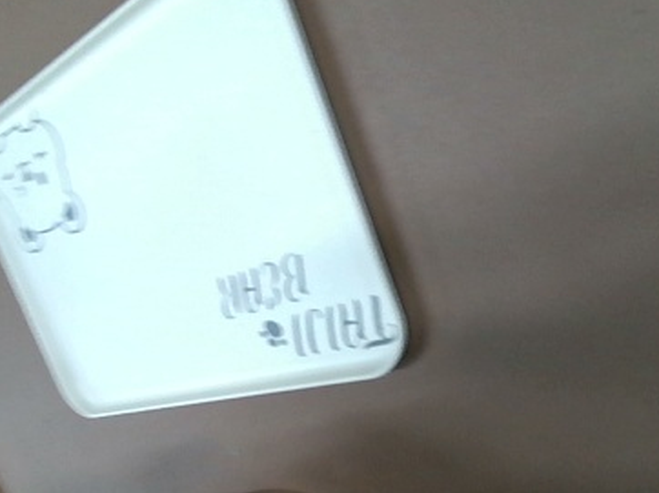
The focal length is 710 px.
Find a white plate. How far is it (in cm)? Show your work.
Pixel: (162, 184)
Edge pixels: (103, 21), (239, 396)
Size in pixels = sqrt((239 - 103)^2 + (396 - 21)^2) = 399 px
True size: about 27.0 cm
Distance from the camera = focal length * true size / size in pixels = 710 * 27.0 / 399 = 48.0 cm
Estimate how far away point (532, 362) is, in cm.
37.2
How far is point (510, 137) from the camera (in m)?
0.337
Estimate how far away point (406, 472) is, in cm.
45.3
